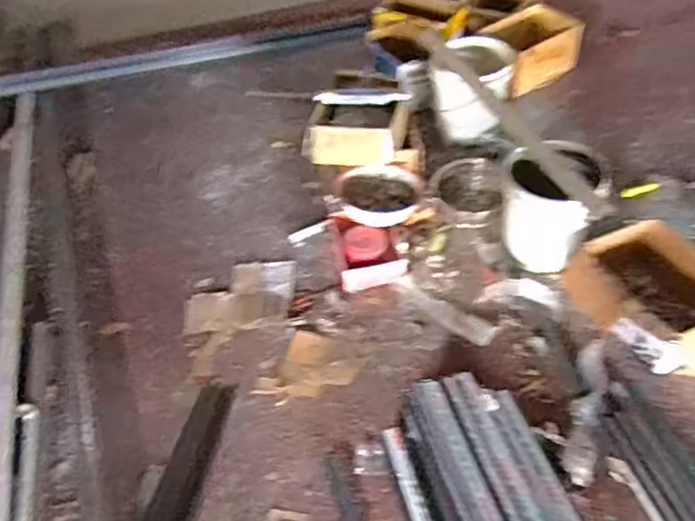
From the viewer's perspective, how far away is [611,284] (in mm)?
1799

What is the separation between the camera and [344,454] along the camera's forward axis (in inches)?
64.98

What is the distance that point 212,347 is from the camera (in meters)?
1.89

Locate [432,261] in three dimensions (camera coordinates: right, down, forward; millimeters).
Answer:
(272, 3, 2038)

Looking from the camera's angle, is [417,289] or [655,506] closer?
[655,506]

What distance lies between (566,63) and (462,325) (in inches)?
55.37

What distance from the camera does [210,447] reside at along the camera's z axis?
0.99m

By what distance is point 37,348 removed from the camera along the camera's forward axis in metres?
1.92

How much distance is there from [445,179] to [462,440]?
3.338 ft

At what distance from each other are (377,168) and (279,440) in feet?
3.03

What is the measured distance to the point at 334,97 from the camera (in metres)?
2.14

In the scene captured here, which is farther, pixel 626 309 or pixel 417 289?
pixel 417 289

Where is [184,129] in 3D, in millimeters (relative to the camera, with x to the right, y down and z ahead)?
(-666, -539, 2655)

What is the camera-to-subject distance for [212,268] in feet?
6.95

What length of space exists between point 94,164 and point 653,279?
81.90 inches

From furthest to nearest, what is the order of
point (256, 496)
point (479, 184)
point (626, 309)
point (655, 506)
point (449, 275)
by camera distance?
point (479, 184) → point (449, 275) → point (626, 309) → point (256, 496) → point (655, 506)

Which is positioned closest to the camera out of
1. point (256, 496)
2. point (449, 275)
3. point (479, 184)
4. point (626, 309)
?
point (256, 496)

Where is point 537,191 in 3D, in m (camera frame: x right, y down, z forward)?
(0.547, -0.198, 1.816)

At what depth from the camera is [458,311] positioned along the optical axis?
73.19 inches

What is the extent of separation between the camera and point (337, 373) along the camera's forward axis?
1831 mm

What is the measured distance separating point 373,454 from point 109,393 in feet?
2.50

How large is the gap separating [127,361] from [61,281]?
0.43 metres

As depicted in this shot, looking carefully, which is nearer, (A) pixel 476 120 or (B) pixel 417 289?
(B) pixel 417 289
